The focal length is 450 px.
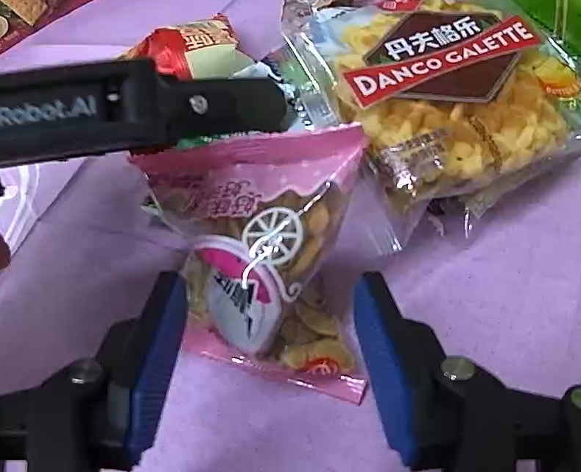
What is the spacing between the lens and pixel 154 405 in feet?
0.28

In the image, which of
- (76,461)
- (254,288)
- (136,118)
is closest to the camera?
(76,461)

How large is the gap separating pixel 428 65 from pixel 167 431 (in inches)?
6.16

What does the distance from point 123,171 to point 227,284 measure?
0.13 m

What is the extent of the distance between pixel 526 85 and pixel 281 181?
93mm

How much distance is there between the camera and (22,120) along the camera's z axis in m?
0.08

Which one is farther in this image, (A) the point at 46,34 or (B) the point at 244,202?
(A) the point at 46,34

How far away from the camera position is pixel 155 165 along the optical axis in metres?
0.13

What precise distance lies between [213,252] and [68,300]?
102 mm

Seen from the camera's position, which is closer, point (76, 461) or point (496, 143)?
point (76, 461)

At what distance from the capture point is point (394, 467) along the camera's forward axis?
0.12 metres

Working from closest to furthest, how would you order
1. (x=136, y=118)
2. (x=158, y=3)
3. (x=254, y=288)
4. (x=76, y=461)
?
1. (x=76, y=461)
2. (x=136, y=118)
3. (x=254, y=288)
4. (x=158, y=3)

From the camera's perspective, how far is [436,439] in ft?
0.24

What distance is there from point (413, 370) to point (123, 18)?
37.6cm

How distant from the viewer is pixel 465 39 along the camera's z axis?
0.15 meters

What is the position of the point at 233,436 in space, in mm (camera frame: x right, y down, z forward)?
(-18, 67, 139)

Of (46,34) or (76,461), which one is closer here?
(76,461)

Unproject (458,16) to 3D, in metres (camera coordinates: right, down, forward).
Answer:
(0.067, -0.083, 0.152)

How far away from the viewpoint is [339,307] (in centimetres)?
15.5

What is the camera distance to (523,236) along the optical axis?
0.498 ft

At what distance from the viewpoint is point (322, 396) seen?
0.461 feet

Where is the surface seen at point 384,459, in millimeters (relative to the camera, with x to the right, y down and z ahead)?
(29, 69, 125)

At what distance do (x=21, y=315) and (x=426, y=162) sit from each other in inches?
7.39
